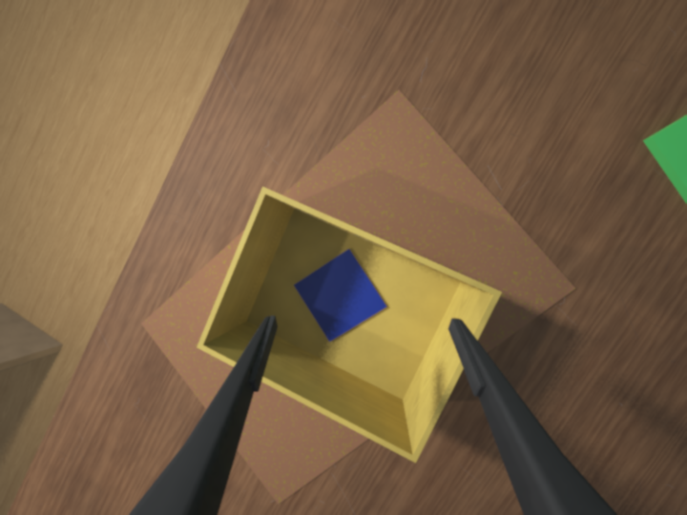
Along the camera's viewing axis, the tile near (340, 295) is 226 mm out.
The depth of the bin near (367, 361) is 227 mm.
A string stretched from point (319, 315) to point (523, 250) would measure 179 mm.
